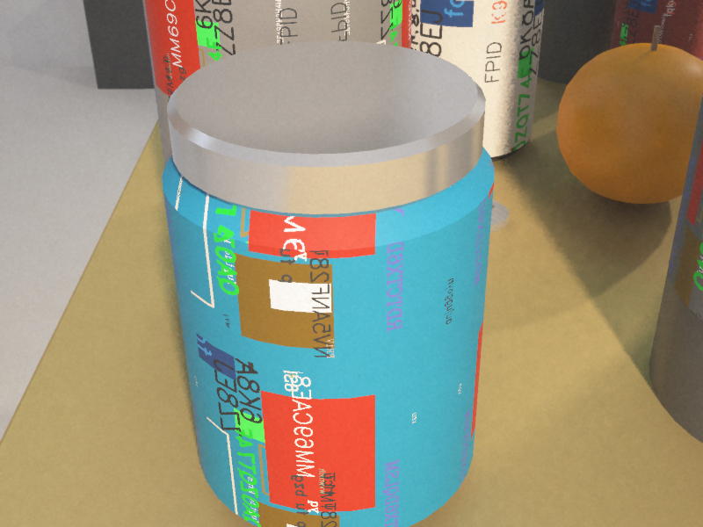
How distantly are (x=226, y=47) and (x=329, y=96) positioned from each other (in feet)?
0.222

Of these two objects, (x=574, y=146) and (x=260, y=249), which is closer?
(x=260, y=249)

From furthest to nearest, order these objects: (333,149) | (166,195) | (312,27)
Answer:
1. (312,27)
2. (166,195)
3. (333,149)

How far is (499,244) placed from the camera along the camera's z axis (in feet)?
1.256

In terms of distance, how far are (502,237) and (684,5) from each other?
0.152 meters

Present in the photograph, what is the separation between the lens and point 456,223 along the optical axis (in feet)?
0.674

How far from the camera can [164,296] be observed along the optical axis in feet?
1.159

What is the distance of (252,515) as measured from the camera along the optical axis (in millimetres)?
246

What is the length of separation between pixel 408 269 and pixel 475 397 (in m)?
0.066

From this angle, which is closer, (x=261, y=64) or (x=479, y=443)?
(x=261, y=64)

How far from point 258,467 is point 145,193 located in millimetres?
221

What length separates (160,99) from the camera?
30.3 cm

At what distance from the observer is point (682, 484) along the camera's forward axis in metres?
0.267

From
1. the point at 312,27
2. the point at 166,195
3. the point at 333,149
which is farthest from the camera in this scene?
the point at 312,27

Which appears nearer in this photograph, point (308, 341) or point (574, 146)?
point (308, 341)

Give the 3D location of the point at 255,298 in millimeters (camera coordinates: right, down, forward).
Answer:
(-21, 8, 205)

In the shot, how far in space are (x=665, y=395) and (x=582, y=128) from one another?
0.443ft

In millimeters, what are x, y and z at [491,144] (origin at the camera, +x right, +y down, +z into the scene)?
(67, -57, 439)

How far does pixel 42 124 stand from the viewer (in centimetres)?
284.1

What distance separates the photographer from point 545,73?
54.0 cm

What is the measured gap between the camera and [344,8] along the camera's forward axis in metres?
0.269

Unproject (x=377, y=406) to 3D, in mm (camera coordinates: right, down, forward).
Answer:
(6, 34, 220)

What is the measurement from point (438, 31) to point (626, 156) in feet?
0.331
